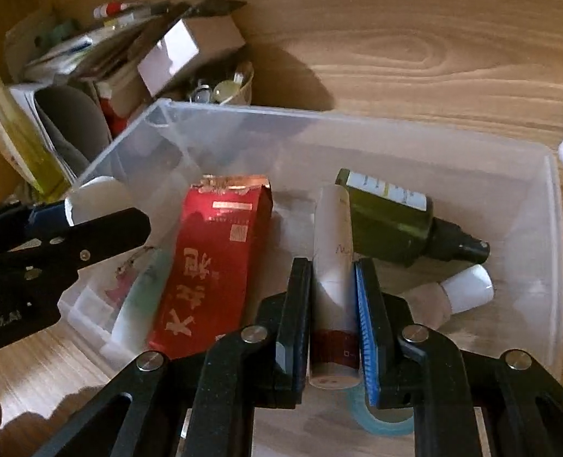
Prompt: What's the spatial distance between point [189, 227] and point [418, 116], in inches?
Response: 8.3

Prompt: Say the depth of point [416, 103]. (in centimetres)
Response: 26.1

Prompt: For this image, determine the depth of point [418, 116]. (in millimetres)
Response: 268

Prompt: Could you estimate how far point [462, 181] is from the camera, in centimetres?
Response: 15.8

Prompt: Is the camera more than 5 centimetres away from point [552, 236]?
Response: Yes

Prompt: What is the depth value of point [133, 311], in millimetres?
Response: 193

